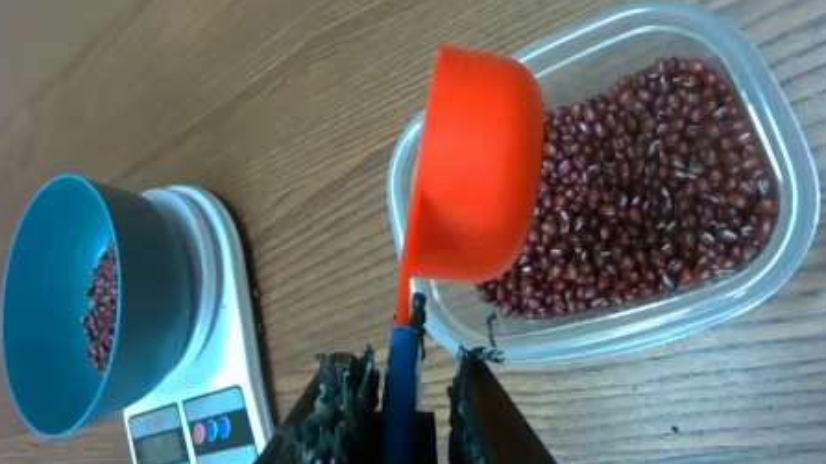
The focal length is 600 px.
**Question:** distance left right from fingers to the bowl @ (84, 215)? Use millimetres. Use signs: + is right.
**Answer:** -255

**Question:** Q: in the gripper frame, how should the end effector translate to align with the white scale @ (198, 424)? Use millimetres. Use signs: + is right and up.
**Answer:** -156, -268

**Question:** In the direction the fingers point, how far is the bowl @ (84, 215) ahead of the jaws? Use millimetres.
**Answer:** 321

